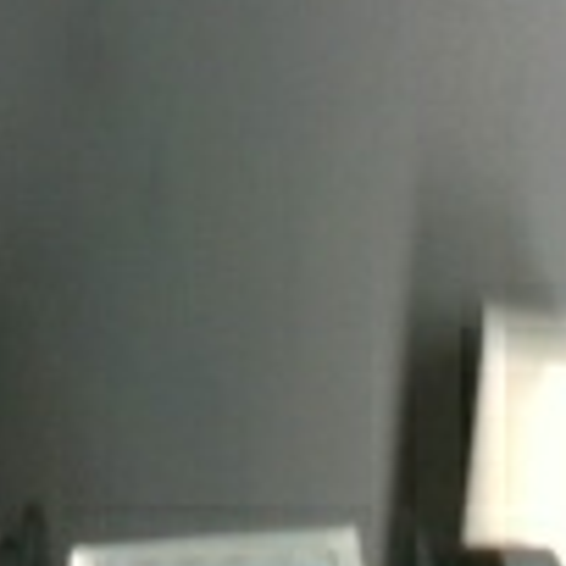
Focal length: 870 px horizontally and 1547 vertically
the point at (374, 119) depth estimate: 21.4cm
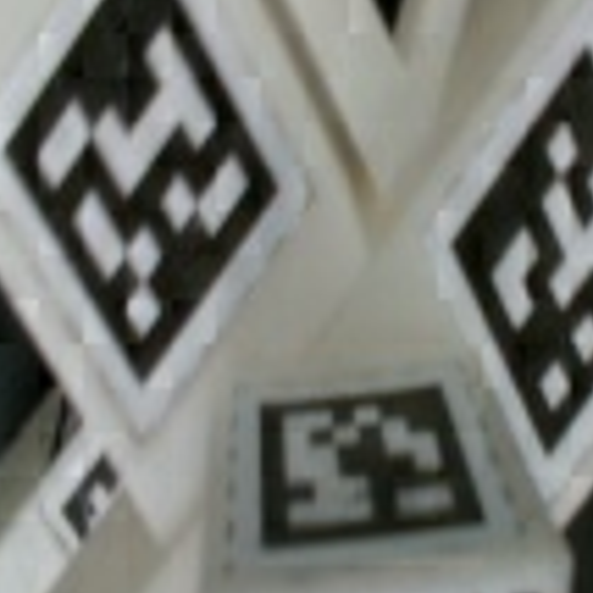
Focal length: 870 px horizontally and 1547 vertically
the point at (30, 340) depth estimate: 20.3cm
